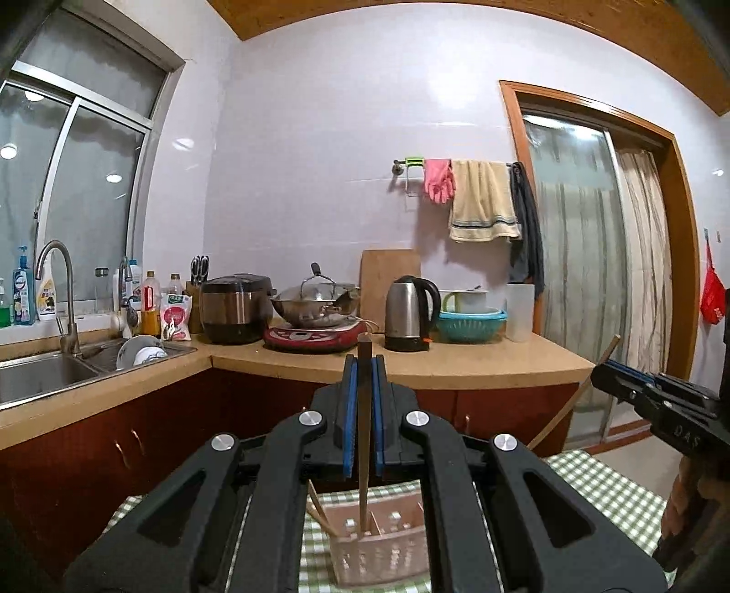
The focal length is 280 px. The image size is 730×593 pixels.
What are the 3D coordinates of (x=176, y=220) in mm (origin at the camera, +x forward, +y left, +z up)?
(1203, 995, 392)

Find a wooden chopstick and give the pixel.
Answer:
(364, 438)

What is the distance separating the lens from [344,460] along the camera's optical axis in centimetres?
6.7

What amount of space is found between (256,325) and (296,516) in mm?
993

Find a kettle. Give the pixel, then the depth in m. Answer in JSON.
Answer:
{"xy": [411, 314], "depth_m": 0.864}

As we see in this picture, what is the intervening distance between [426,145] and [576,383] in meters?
1.149

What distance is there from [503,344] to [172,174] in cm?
172.2

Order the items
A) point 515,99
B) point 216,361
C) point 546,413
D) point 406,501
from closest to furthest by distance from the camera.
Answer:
1. point 406,501
2. point 546,413
3. point 216,361
4. point 515,99

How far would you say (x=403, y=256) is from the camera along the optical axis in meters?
1.193

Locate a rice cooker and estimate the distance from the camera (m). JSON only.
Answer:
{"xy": [235, 310], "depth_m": 0.905}

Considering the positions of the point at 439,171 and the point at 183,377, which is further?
the point at 439,171

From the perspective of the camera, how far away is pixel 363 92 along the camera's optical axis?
1210mm

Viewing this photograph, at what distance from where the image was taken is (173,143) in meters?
1.078

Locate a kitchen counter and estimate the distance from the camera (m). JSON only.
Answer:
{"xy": [456, 365], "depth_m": 0.702}

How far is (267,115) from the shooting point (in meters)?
1.320

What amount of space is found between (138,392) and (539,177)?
6.436 ft

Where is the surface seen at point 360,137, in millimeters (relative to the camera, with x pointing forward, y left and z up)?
(1227, 23, 768)

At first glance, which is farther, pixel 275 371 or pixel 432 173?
pixel 432 173

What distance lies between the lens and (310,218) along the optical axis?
129.1 centimetres

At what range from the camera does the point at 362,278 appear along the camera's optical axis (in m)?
1.217

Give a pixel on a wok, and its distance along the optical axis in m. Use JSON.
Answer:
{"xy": [315, 305], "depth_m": 0.886}

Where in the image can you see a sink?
(46,370)

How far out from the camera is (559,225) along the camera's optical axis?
1291 millimetres
